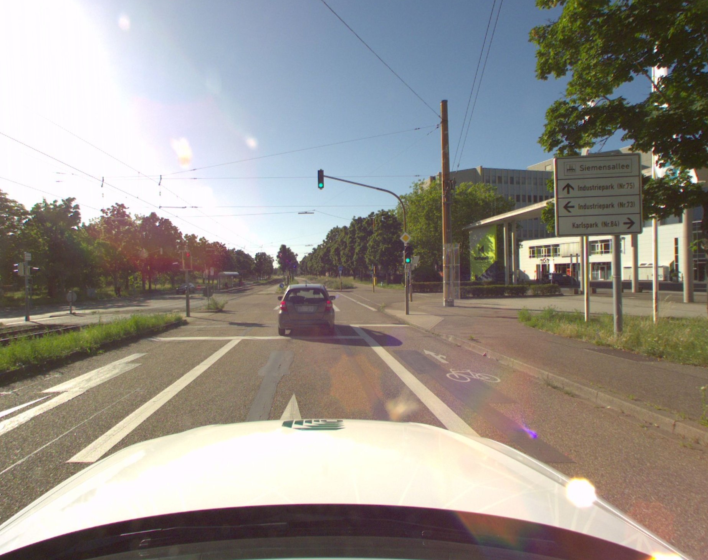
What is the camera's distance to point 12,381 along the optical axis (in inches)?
213

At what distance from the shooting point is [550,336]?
9.89m

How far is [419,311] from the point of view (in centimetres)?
1883

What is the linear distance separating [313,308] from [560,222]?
20.7 ft

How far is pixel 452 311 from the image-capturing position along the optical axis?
59.6 ft

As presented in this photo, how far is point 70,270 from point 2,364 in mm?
52537

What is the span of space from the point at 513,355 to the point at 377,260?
46.6m

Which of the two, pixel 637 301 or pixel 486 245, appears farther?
pixel 486 245

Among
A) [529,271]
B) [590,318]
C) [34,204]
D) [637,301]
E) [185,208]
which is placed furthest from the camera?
[529,271]

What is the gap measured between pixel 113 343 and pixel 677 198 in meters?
14.7

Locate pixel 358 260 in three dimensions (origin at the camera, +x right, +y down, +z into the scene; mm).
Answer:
(487, -3456, 65072)

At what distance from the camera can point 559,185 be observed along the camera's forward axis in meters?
9.17

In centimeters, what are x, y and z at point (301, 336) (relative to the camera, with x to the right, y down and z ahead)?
(-154, 160, 1049)

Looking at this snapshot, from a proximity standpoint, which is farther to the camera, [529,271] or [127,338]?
[529,271]

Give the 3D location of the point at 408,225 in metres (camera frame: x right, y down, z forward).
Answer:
(8.09, -8.35, 59.41)

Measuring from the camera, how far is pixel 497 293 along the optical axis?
31743 mm

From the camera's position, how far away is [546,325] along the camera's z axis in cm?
1172

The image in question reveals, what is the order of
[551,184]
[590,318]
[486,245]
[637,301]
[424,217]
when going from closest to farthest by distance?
[551,184] → [590,318] → [637,301] → [486,245] → [424,217]

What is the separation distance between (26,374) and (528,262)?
284 ft

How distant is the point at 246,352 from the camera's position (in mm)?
8126

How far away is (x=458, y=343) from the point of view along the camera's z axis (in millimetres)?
9722

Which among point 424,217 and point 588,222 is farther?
point 424,217

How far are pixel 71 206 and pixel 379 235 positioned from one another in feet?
127
